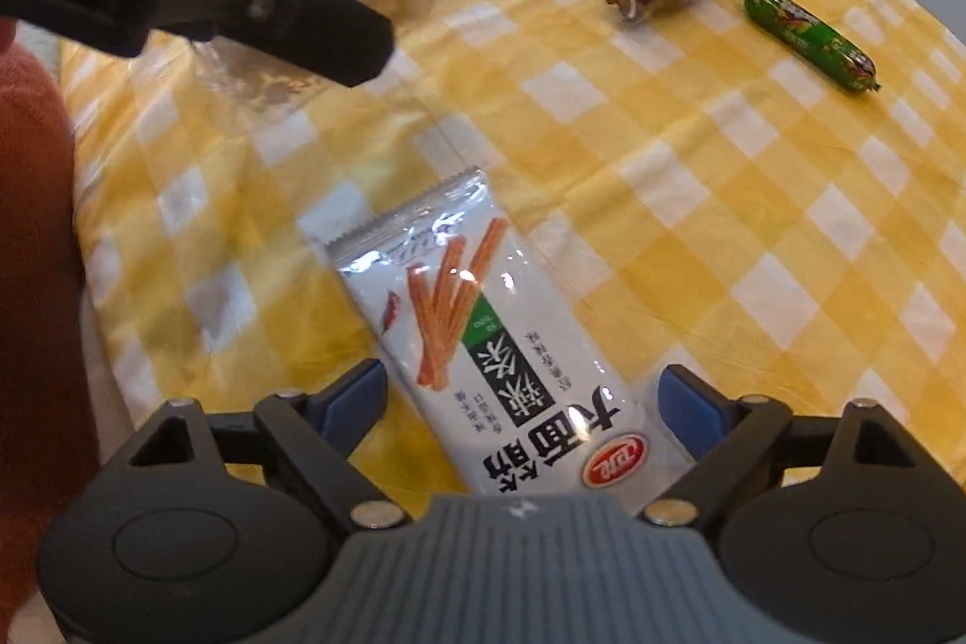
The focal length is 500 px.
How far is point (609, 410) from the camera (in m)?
0.143
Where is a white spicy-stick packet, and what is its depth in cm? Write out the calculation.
Position in the image: (524, 402)
Endpoints: (425, 418), (571, 314)
Apparent span = √((571 − 425)² + (418 − 314)²) = 179 px
Actual span ≈ 5.5 cm
Depth = focal length × actual span ÷ apparent span = 500 × 5.5 ÷ 179 = 15.4 cm
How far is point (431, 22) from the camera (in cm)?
23.0
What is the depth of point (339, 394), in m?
0.102
